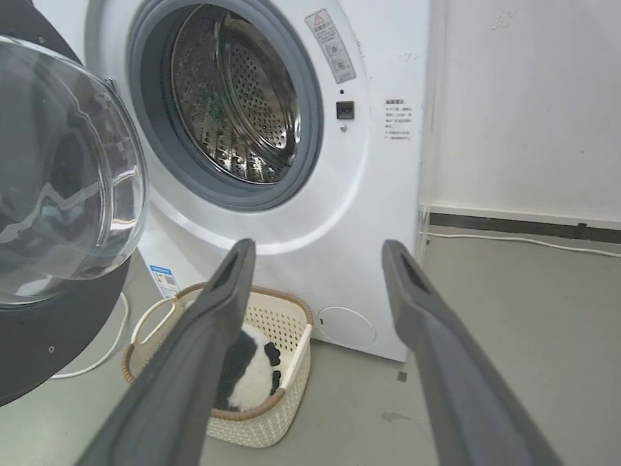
For this photo, is the point at (103, 63) or the point at (555, 135) closer to the camera?
point at (103, 63)
Checking: how far is the point at (240, 391) from my camera right now in centimeters? A rough figure will do.
51
Depth reading at the point at (134, 345) in centimeters? A rough figure will do.
54
